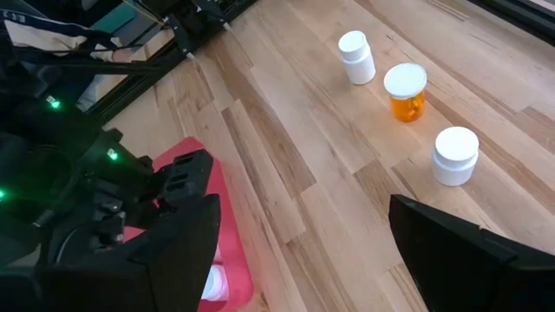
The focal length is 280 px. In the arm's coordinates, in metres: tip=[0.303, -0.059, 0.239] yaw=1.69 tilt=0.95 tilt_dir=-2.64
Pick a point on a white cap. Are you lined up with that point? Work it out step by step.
White cap: pixel (405, 79)
Spot straight below the gripper: (398, 270)
Error right in the picture ≈ 0.051 m
Error up in the picture ≈ 0.192 m
Picture right, in the arm's axes = (cos(yaw), sin(yaw)) = (cos(1.69), sin(1.69)) = (-0.119, 0.993)
Picture up, in the arm's axes = (-sin(yaw), cos(yaw)) = (-0.993, -0.119)
Move = error right × picture right + error up × picture up = 0.051 × (-0.119, 0.993) + 0.192 × (-0.993, -0.119) = (-0.197, 0.028) m
New position = tip + move = (0.303, -0.059) + (-0.197, 0.028) = (0.106, -0.031) m
Length of the move = √((-0.197)² + 0.028²) = 0.199 m
Lined up (within 0.02 m)? 0.199 ≥ 0.02, so no
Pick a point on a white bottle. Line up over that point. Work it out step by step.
White bottle: pixel (357, 59)
Spot straight below the gripper: (398, 270)
Error right in the picture ≈ 0.003 m
Error up in the picture ≈ 0.255 m
Picture right, in the arm's axes = (cos(yaw), sin(yaw)) = (cos(1.69), sin(1.69)) = (-0.119, 0.993)
Picture up, in the arm's axes = (-sin(yaw), cos(yaw)) = (-0.993, -0.119)
Move = error right × picture right + error up × picture up = 0.003 × (-0.119, 0.993) + 0.255 × (-0.993, -0.119) = (-0.254, -0.027) m
New position = tip + move = (0.303, -0.059) + (-0.254, -0.027) = (0.049, -0.086) m
Length of the move = √((-0.254)² + (-0.027)²) = 0.255 m
Already lined up (within 0.02 m)? 0.255 ≥ 0.02, so no
